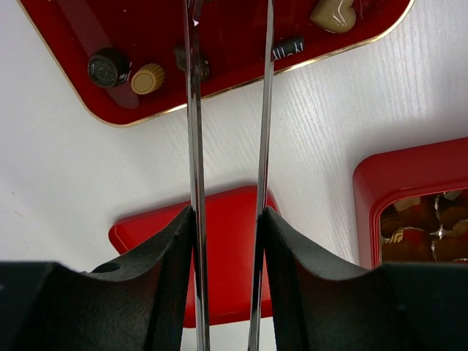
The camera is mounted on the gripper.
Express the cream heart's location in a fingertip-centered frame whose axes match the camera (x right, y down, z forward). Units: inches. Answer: [2.6, -4.7, 1.2]
